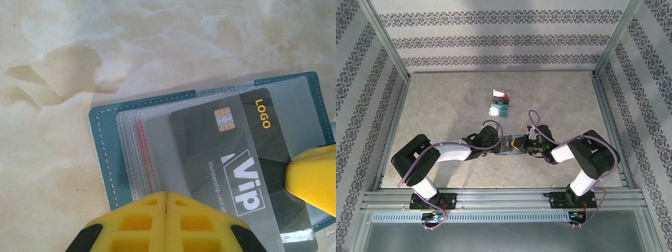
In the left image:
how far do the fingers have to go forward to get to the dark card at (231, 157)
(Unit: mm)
17 millimetres
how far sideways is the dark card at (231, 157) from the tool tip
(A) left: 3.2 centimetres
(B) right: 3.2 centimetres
B
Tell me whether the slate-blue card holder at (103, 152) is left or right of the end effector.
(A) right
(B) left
B
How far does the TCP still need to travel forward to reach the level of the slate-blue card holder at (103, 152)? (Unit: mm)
14 millimetres
